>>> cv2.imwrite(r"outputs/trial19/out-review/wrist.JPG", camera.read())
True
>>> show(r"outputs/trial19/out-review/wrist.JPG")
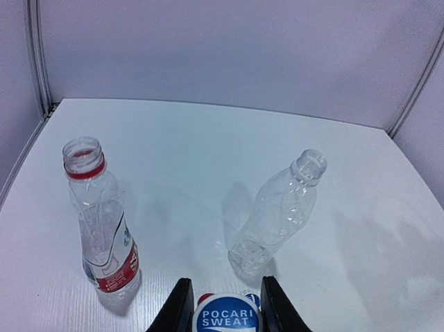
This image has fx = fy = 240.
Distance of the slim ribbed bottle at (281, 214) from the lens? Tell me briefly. 234 mm or so.
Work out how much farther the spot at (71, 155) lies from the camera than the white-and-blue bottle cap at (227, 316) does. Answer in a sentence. That's about 71 mm.
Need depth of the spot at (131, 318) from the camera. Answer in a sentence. The spot at (131, 318) sits about 243 mm away.
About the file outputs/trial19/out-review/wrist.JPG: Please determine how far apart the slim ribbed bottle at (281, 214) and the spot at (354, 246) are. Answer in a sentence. That's roughly 253 mm.
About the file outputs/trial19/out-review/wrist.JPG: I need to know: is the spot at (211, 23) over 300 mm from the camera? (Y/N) Y
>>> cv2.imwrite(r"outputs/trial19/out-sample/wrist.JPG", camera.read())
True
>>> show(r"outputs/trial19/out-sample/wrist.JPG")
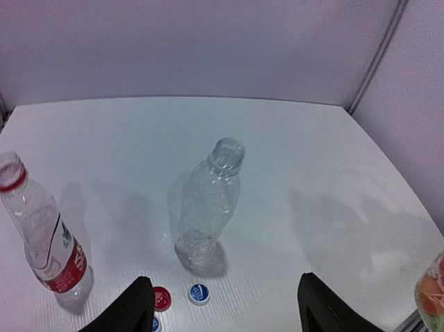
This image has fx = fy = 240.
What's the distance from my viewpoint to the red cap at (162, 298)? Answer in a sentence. It's 277 mm away.
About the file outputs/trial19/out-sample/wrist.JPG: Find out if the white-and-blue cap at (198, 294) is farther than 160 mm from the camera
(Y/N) Y
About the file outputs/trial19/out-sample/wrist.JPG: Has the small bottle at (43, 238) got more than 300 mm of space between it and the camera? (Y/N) N
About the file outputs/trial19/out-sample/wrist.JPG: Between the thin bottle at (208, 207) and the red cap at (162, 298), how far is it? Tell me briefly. Straight line: 156 mm.
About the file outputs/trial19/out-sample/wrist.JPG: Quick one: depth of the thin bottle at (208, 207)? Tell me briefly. Somewhere near 240 mm.
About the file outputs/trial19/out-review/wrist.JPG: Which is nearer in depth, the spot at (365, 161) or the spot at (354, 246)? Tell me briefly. Should be the spot at (354, 246).
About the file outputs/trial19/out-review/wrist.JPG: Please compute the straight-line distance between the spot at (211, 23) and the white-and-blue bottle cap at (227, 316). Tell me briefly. Roughly 533 mm in a straight line.
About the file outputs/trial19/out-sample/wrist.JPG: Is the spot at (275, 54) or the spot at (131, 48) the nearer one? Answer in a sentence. The nearer one is the spot at (131, 48).
